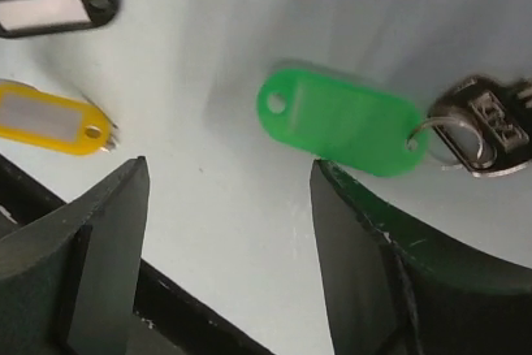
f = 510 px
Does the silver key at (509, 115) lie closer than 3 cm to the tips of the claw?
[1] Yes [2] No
2
